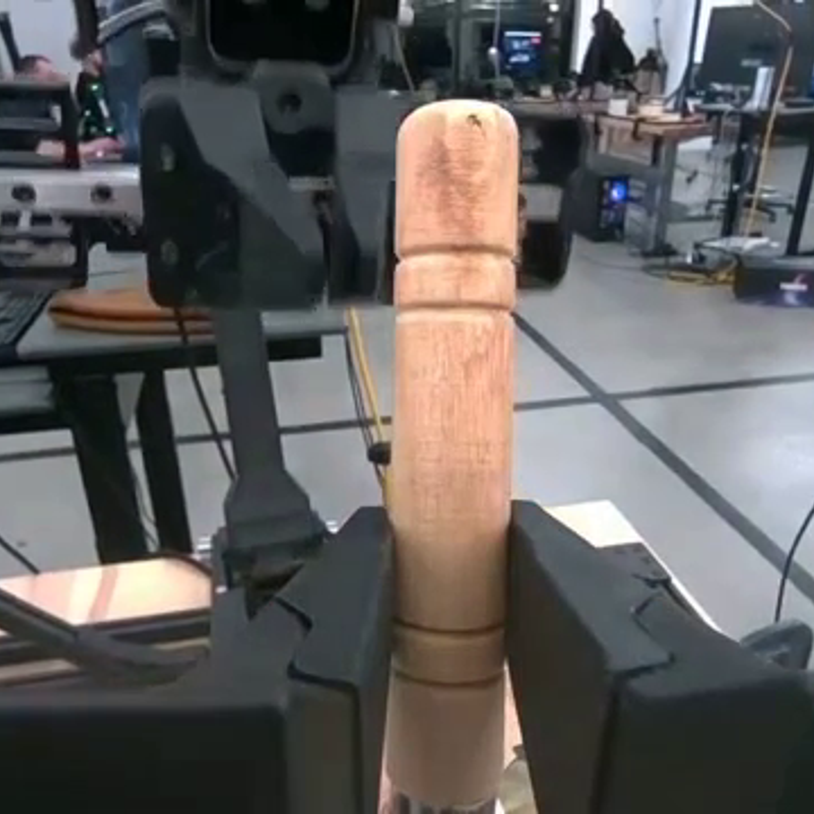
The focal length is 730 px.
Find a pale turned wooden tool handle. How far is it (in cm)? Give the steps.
Pixel: (451, 478)
Endpoints: (392, 453), (509, 456)
Size in pixels = √((509 - 392)² + (456 - 453)²) = 117 px
Actual size ≈ 1.6 cm
Depth = focal length × actual size / size in pixels = 730 × 1.6 / 117 = 10.0 cm
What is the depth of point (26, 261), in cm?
21.1
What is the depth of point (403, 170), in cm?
9.8
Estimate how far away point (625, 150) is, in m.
5.425
